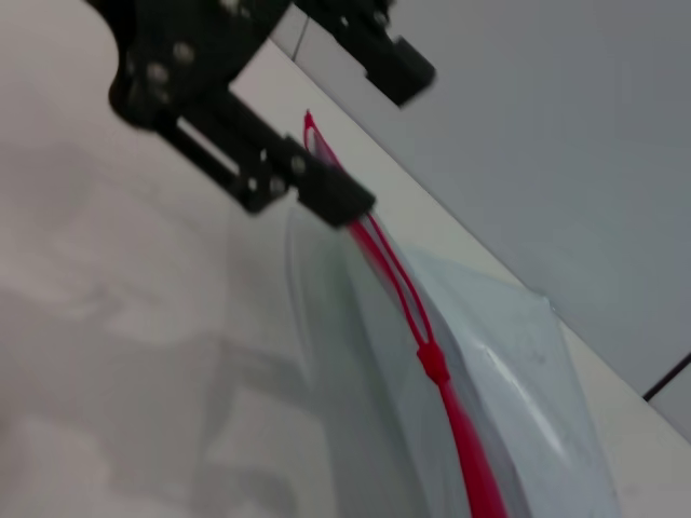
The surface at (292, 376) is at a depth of 31.0 cm.
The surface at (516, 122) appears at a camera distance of 41.8 cm.
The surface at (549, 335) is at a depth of 41.2 cm.
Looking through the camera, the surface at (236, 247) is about 36.0 cm away.
